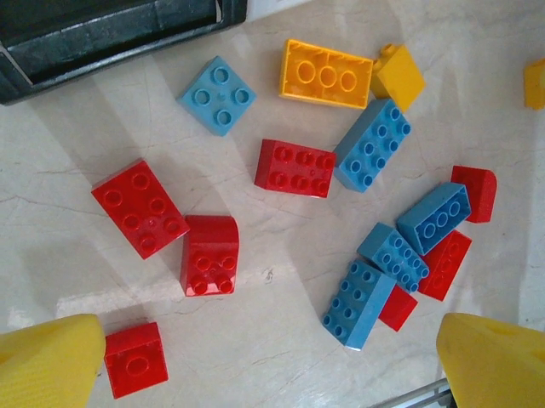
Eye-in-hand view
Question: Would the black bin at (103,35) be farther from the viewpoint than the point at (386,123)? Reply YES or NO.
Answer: NO

